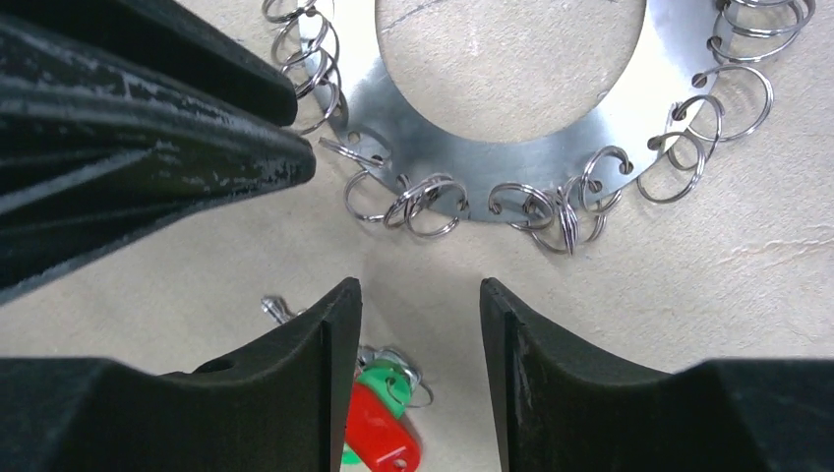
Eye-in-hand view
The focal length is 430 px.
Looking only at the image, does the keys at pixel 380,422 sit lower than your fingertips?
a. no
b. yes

b. yes

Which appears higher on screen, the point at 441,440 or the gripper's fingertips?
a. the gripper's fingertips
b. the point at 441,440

a. the gripper's fingertips

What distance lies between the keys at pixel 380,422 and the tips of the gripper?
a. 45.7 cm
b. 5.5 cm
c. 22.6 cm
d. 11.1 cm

b. 5.5 cm

